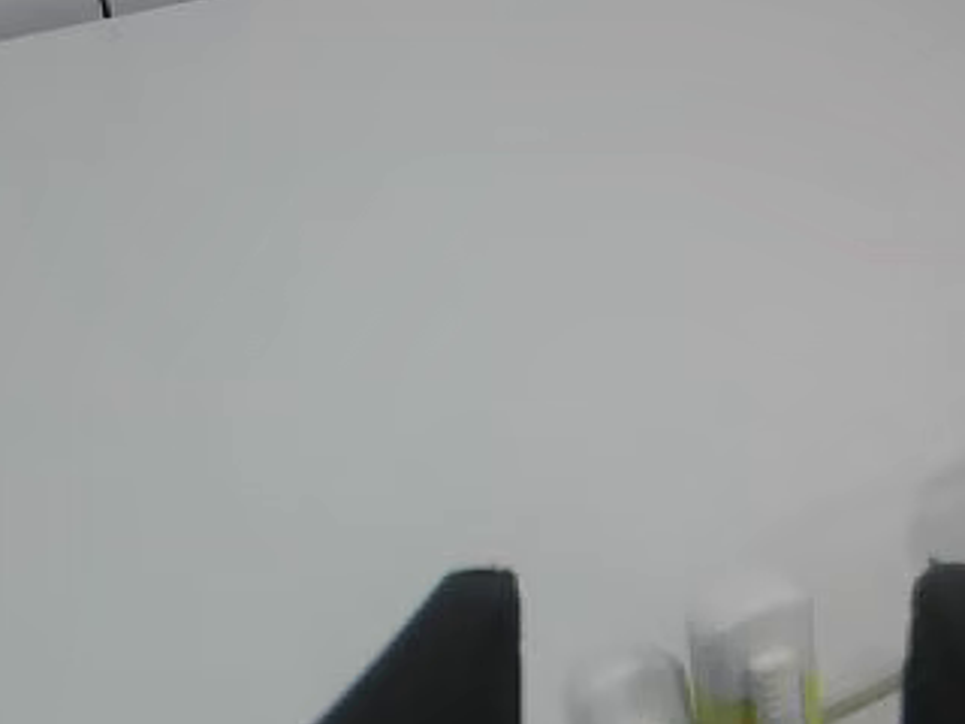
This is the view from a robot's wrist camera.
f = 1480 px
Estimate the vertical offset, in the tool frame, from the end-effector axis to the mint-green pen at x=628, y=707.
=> Down: 3.8 centimetres.
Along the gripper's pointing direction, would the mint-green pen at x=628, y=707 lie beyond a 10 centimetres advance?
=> No.
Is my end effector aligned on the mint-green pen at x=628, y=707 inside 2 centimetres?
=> No.
